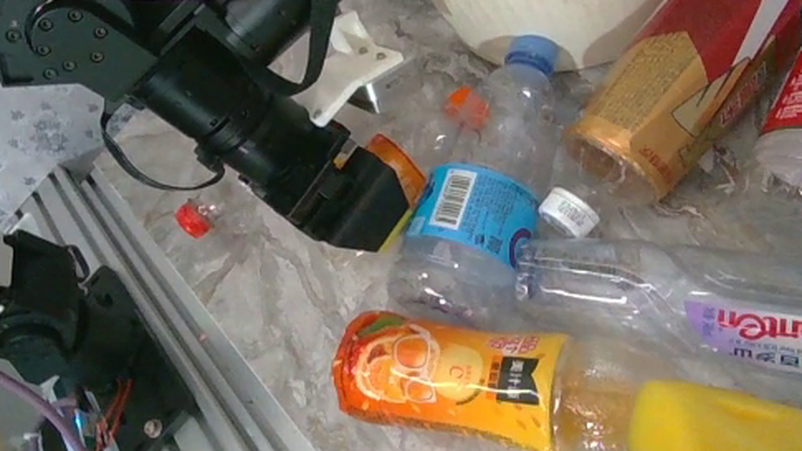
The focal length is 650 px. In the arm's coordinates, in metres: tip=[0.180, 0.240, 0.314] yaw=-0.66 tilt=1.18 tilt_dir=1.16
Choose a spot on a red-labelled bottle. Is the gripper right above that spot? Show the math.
Red-labelled bottle: at (685, 65)
Where the gripper would land: below the picture
Gap right in the picture ≈ 0.100 m
Gap up in the picture ≈ 0.224 m
Picture right, in the arm's axes = (cos(yaw), sin(yaw)) = (cos(-0.66), sin(-0.66)) = (0.790, -0.613)
Picture up, in the arm's axes = (-sin(yaw), cos(yaw)) = (0.613, 0.790)
Move = gap right * picture right + gap up * picture up = 0.100 * (0.790, -0.613) + 0.224 * (0.613, 0.790) = (0.216, 0.116) m
New position = tip + move = (0.180, 0.240) + (0.216, 0.116) = (0.396, 0.356) m
Distance to move = sqrt(0.216^2 + 0.116^2) = 0.245 m
Lined up (within 0.02 m)? 0.245 >= 0.02, so no
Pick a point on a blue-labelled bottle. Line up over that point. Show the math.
Blue-labelled bottle: at (470, 212)
Where the gripper would land: below the picture
Gap right in the picture ≈ -0.029 m
Gap up in the picture ≈ 0.176 m
Picture right, in the arm's axes = (cos(yaw), sin(yaw)) = (cos(-0.66), sin(-0.66)) = (0.790, -0.613)
Picture up, in the arm's axes = (-sin(yaw), cos(yaw)) = (0.613, 0.790)
Move = gap right * picture right + gap up * picture up = -0.029 * (0.790, -0.613) + 0.176 * (0.613, 0.790) = (0.085, 0.157) m
New position = tip + move = (0.180, 0.240) + (0.085, 0.157) = (0.265, 0.397) m
Distance to move = sqrt(0.085^2 + 0.157^2) = 0.179 m
Lined up before moving (within 0.02 m)? 0.179 >= 0.02, so no
